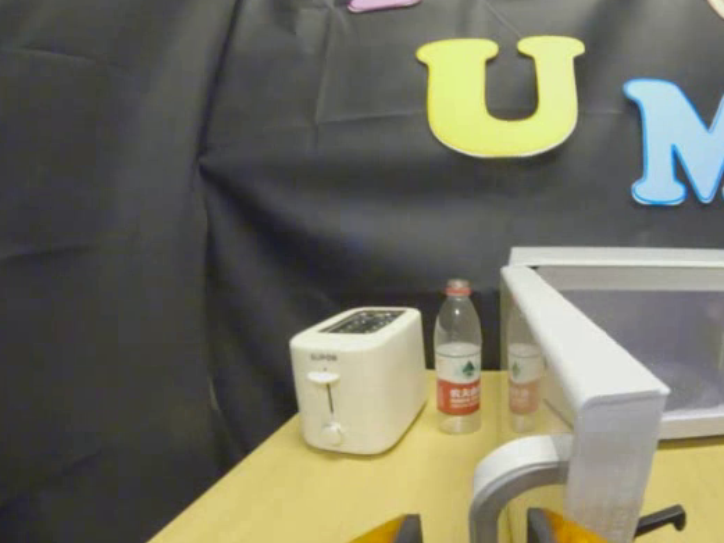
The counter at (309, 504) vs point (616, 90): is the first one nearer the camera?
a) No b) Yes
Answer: b
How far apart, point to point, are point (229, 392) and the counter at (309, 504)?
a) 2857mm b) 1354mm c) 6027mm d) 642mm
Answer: d
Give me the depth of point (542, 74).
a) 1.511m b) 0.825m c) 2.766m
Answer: b
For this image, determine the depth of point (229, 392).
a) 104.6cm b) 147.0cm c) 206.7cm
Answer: a
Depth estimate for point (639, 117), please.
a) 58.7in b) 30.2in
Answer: b
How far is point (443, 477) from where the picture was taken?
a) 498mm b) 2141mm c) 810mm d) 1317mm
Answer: a
